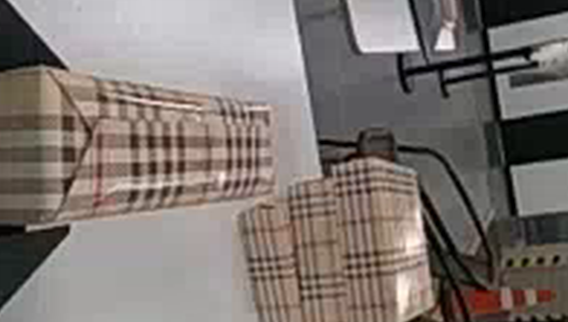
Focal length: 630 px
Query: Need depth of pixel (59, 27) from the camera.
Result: ~28.8 cm
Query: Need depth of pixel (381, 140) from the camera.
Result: ~209.3 cm
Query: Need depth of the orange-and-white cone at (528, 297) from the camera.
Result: ~438.0 cm
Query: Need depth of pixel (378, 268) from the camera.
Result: ~37.5 cm
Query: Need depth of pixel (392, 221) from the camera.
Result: ~38.4 cm
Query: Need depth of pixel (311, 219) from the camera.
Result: ~39.3 cm
